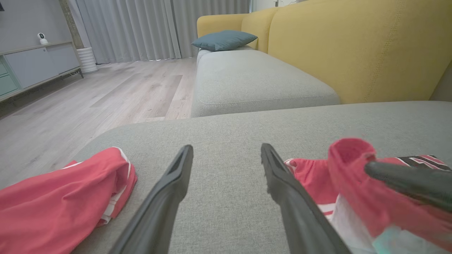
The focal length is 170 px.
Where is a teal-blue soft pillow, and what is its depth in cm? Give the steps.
Location: (226, 40)
Edges: (191, 43), (257, 37)
Span in pixels = sqrt((257 - 191)**2 + (43 - 37)**2) = 66 px
Real span ~ 64.9 cm
Distance = focal length * real span / span in pixels = 170 * 64.9 / 66 = 167.2 cm
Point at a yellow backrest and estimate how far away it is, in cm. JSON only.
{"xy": [371, 45], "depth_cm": 53.4}
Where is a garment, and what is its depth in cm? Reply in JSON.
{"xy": [65, 201], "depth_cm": 16.6}
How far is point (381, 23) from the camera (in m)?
0.50
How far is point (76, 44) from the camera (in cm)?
249.9
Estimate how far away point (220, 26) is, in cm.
247.8
